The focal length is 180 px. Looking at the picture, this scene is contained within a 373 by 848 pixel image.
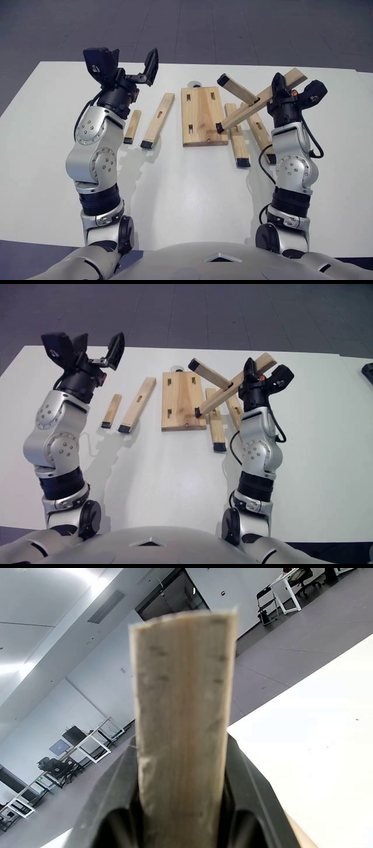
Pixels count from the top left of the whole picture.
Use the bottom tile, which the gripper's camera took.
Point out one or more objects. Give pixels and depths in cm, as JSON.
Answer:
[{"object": "leg", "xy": [183, 714], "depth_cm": 5.4}]

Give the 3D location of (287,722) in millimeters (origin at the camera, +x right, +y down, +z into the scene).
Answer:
(177, 7, 309)

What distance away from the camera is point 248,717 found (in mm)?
397

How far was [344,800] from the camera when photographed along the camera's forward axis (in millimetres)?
175

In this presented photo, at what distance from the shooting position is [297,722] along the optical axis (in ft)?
0.965

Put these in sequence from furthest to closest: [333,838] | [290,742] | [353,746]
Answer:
[290,742], [353,746], [333,838]

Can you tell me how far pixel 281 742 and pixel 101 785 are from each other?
288 mm

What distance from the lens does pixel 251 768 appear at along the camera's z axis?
65 mm

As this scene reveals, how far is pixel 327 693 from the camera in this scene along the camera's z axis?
0.986ft

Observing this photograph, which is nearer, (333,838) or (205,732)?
(205,732)

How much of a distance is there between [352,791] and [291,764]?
0.073 metres

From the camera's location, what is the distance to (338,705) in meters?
0.267

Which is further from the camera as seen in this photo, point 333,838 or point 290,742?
point 290,742

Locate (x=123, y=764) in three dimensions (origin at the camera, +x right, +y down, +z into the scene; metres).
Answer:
(-0.023, 0.017, 0.065)

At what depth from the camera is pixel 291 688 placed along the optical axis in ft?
1.241

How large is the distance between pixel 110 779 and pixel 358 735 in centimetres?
28.2

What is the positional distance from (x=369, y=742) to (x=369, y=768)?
3.6 cm

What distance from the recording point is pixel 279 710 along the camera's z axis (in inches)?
13.73
